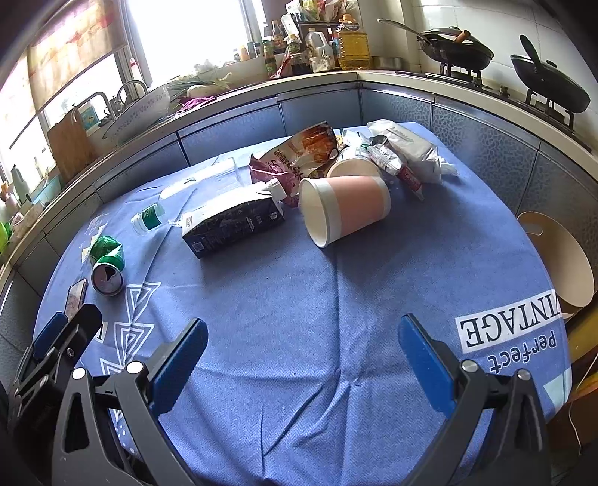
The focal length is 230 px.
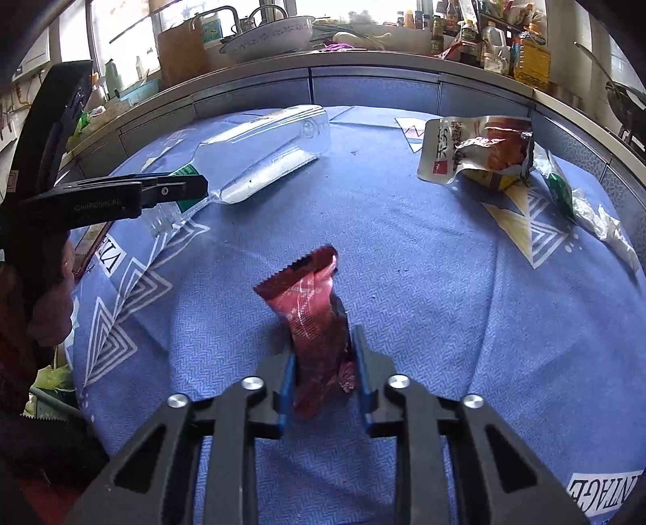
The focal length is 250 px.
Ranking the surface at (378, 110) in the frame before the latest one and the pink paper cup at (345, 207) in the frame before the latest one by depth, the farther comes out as the surface at (378, 110) in the frame before the latest one.
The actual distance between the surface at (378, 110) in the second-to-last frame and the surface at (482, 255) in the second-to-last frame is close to eighty-three centimetres.
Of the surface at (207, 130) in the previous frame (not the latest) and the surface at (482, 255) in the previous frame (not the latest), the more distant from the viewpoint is the surface at (207, 130) in the previous frame (not the latest).
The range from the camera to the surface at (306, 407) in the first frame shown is fifteen centimetres.
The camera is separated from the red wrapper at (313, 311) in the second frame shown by eleven centimetres.
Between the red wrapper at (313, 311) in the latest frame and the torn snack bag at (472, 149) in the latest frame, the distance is twenty centimetres.
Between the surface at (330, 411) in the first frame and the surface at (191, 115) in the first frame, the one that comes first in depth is the surface at (330, 411) in the first frame.
